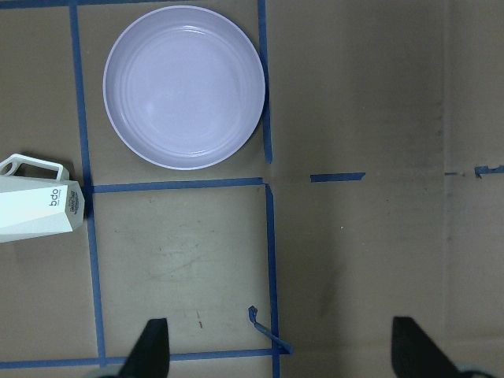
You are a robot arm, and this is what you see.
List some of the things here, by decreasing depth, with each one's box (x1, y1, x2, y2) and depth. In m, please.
1. white plate: [103, 6, 265, 170], 0.470 m
2. white mug: [0, 154, 84, 243], 0.419 m

